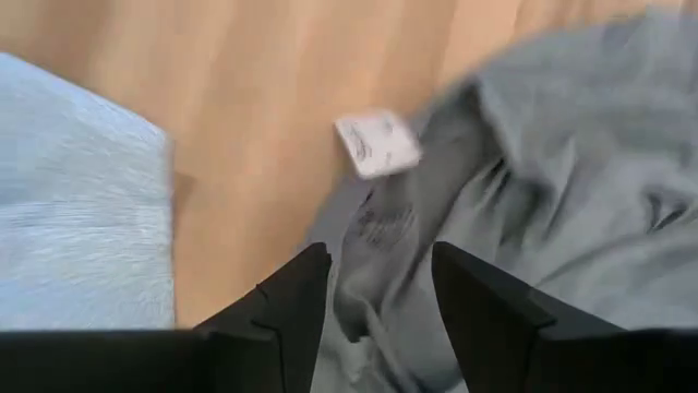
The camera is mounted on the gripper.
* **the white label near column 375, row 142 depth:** 196 millimeters.
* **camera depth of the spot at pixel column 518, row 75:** 226 millimeters.
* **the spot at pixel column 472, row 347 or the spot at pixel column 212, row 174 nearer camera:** The spot at pixel column 472, row 347.
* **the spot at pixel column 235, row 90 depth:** 189 millimeters.
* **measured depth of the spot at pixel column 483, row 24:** 228 millimeters.
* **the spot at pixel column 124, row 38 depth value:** 176 millimeters.
